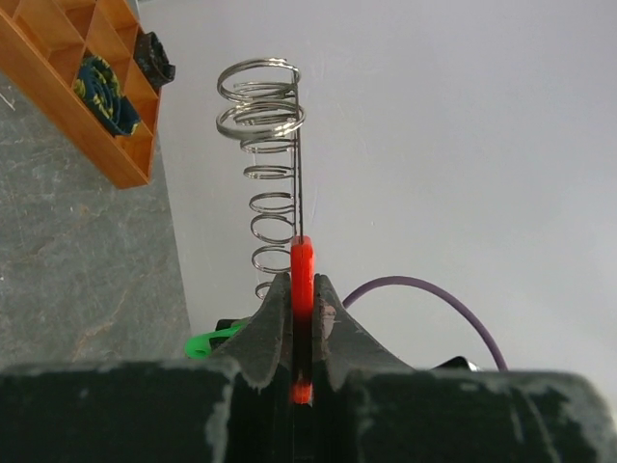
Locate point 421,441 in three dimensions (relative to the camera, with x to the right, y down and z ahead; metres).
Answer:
(0.008, 0.015, 0.030)

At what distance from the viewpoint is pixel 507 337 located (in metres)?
0.749

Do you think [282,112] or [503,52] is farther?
[503,52]

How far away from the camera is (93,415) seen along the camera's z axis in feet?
0.102

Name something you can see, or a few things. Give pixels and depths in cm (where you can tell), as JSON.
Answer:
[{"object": "green key", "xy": [206, 340]}, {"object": "red key", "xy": [301, 265], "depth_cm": 11.0}]

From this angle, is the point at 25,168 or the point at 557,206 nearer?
the point at 25,168

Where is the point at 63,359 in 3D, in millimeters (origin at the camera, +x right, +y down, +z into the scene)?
(-263, 137, 443)

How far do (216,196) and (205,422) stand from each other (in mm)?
794

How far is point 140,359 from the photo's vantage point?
0.588m

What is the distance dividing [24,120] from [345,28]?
1.872ft

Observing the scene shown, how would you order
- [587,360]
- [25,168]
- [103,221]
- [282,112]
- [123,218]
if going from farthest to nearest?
[587,360]
[123,218]
[103,221]
[25,168]
[282,112]

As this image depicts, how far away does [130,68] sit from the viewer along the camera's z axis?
0.608 meters

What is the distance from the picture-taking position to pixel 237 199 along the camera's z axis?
79.8 cm

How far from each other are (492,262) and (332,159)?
1.142 feet

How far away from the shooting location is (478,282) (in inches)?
29.70

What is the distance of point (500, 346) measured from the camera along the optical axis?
750 millimetres

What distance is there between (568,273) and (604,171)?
0.193 meters

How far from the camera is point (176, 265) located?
0.764 m
